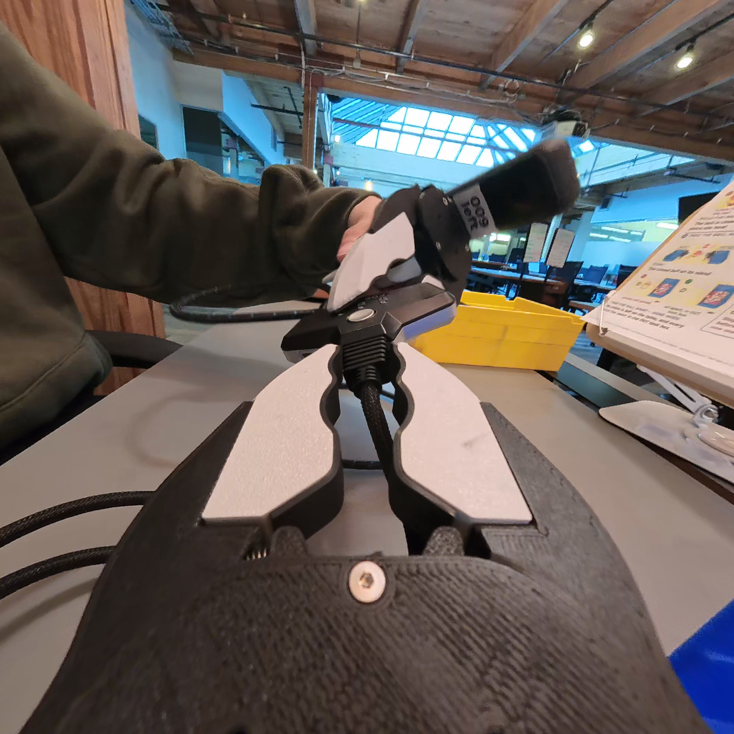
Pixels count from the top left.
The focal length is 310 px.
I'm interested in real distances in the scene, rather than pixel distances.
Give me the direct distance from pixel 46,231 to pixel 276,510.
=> ~16.1 in.
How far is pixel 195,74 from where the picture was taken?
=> ~167.9 in.
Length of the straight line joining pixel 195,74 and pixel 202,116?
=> ~18.5 in.
